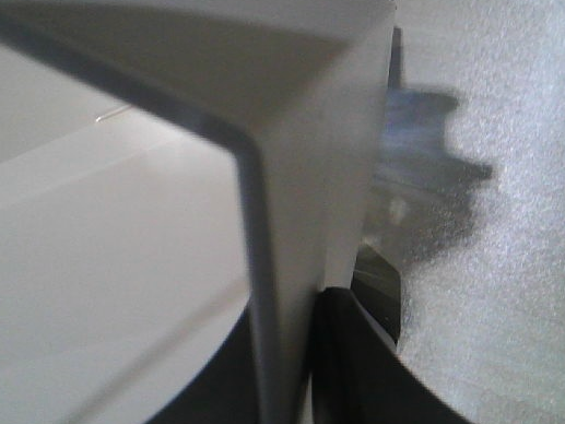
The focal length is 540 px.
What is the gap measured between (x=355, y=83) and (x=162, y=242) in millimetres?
241

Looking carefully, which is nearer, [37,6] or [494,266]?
[37,6]

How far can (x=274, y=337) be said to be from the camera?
0.301ft

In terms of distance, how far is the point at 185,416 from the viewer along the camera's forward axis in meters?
0.071

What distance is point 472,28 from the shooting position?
2.086 ft

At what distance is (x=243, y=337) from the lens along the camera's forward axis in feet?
0.309

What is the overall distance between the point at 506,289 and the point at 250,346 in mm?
664

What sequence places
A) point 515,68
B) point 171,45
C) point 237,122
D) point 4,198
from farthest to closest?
1. point 515,68
2. point 4,198
3. point 171,45
4. point 237,122

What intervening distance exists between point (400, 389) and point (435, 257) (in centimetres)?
66.0

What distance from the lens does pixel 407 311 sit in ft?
2.283

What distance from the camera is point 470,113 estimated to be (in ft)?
2.168

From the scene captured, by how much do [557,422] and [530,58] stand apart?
1.479 ft

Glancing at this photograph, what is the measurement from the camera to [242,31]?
0.363ft

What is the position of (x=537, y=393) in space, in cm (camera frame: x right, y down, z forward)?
(32.7, 23.3, 70.1)

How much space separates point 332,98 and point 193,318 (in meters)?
0.191

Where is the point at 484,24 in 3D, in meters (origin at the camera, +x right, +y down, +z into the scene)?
(0.238, -0.221, 0.629)

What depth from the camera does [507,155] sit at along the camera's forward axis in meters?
0.651

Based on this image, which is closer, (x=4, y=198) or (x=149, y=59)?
(x=149, y=59)

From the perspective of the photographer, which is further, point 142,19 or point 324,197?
point 324,197

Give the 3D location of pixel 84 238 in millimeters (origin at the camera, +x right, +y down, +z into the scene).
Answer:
(-123, 17, 344)

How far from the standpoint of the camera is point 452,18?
637mm

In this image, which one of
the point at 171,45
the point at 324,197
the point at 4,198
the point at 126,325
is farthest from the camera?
the point at 4,198

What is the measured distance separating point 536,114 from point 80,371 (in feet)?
1.888
